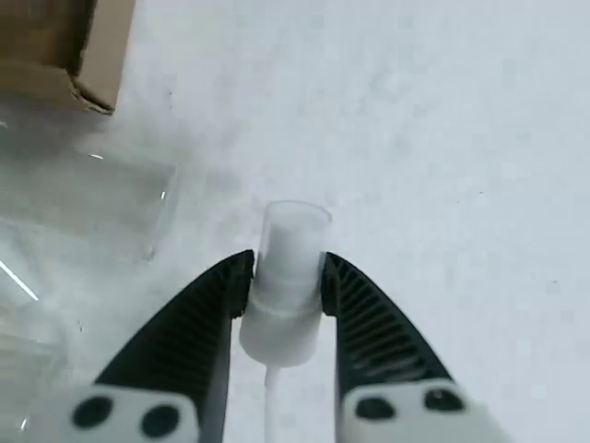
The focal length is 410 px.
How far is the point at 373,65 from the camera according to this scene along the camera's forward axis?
0.208 metres

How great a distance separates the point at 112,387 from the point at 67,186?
13.3cm

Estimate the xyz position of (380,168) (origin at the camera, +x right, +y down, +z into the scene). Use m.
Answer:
(0.038, -0.027, 0.208)

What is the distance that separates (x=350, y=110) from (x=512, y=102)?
87 millimetres

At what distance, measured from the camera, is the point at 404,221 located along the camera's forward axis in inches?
8.22

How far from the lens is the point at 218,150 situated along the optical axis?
19.6cm

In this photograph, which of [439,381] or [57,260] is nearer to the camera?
[439,381]

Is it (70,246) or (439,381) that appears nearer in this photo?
(439,381)

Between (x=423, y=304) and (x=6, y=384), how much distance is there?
0.196 m

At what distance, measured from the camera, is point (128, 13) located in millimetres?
181

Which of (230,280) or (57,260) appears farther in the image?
(57,260)

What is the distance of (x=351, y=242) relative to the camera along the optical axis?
0.677 feet

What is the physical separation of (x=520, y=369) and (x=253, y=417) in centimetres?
14.3

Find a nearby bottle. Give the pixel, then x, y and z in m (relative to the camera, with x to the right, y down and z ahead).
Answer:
(88, 208), at (-0.097, -0.006, 0.186)

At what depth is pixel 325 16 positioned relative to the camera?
0.203 metres

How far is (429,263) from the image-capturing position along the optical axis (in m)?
0.212

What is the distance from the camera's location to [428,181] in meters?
0.211

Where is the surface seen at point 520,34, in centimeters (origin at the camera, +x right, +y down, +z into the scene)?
(11.3, -9.8, 21.8)
